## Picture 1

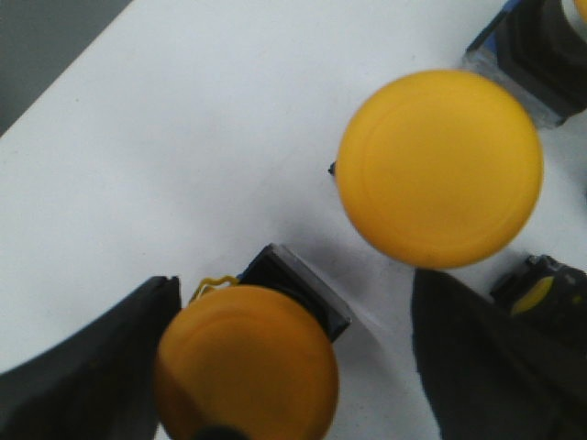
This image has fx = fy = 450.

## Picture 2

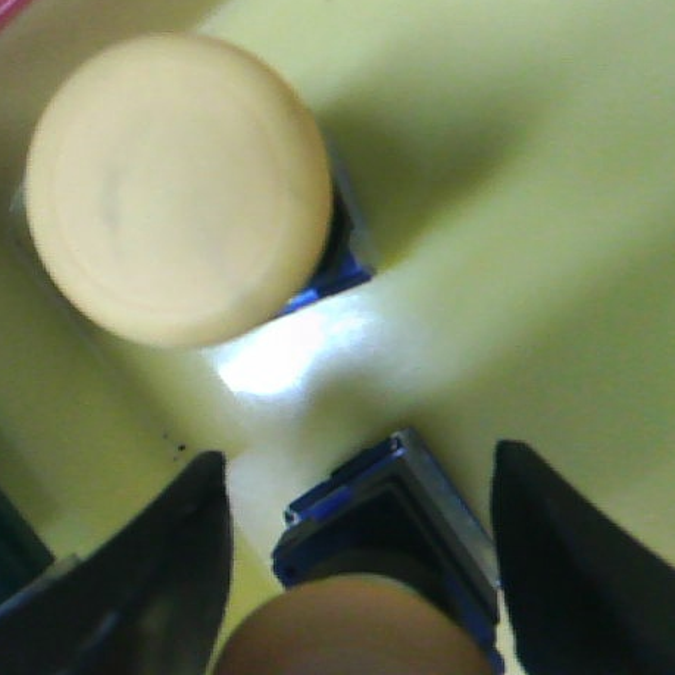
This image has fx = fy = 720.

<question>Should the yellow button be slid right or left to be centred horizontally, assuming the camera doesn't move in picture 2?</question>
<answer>right</answer>
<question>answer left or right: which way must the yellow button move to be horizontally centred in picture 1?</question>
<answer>left</answer>
